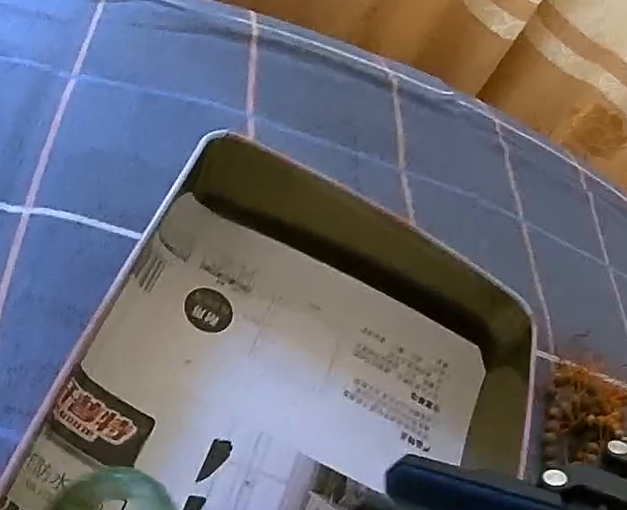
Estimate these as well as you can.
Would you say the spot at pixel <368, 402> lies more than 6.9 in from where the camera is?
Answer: Yes
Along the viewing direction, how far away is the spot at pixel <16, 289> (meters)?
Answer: 0.188 m
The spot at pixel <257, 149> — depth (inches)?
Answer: 8.4 in
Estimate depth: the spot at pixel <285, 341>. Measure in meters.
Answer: 0.223 m
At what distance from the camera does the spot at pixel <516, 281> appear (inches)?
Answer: 12.3 in
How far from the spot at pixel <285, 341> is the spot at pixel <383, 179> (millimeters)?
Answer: 124 mm
